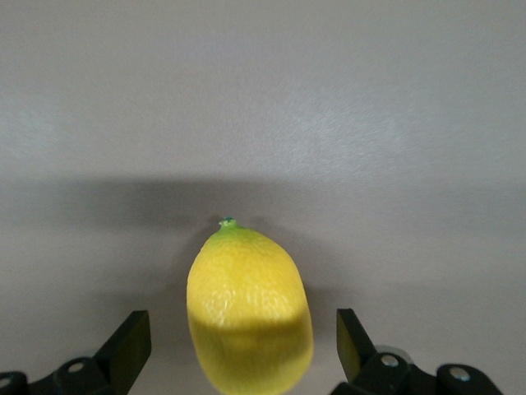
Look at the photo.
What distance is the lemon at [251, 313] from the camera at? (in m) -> 0.134 metres
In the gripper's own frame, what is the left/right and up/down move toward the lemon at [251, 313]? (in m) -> right by 0.005 metres, up by 0.015 metres
